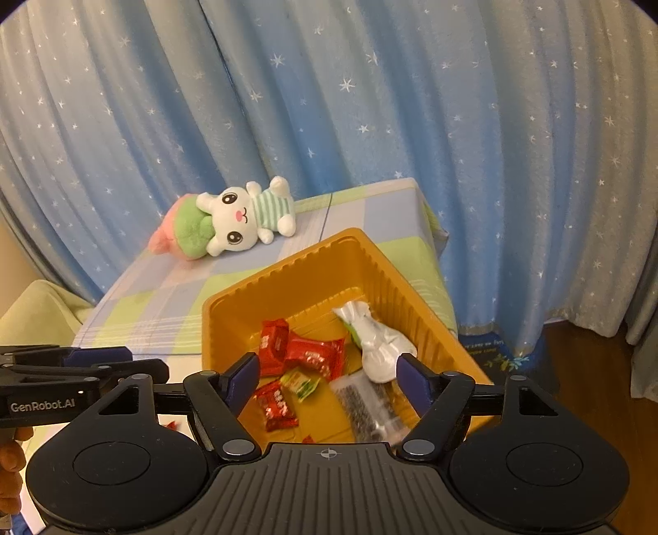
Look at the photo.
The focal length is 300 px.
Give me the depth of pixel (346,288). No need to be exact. About 39 centimetres.
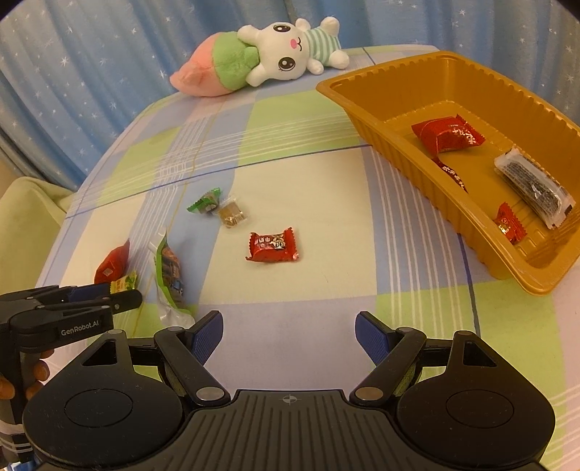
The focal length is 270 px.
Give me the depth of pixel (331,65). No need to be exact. About 41 centimetres.
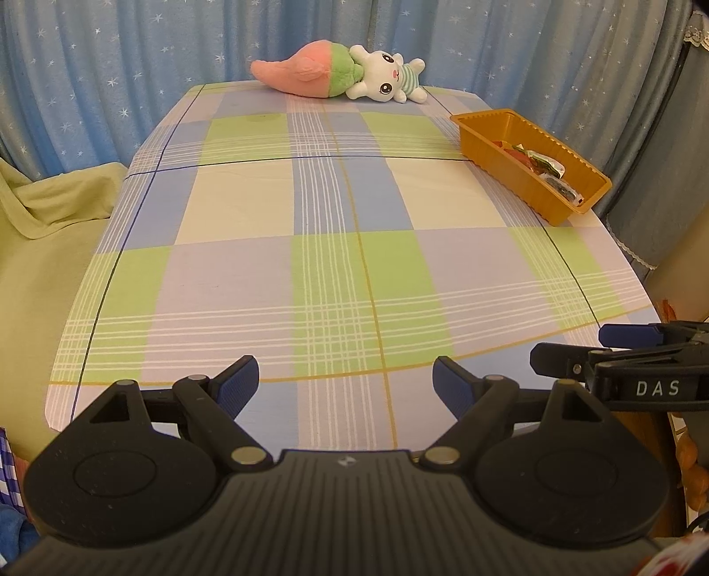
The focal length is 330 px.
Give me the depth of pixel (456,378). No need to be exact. About 11 centimetres.
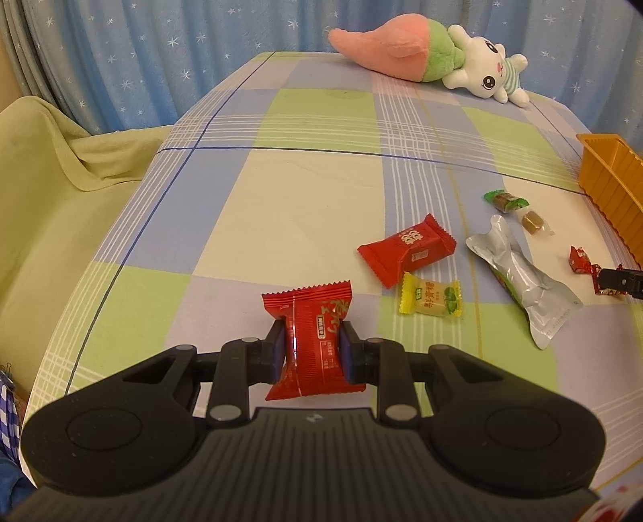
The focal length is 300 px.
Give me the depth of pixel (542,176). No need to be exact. About 30 centimetres.
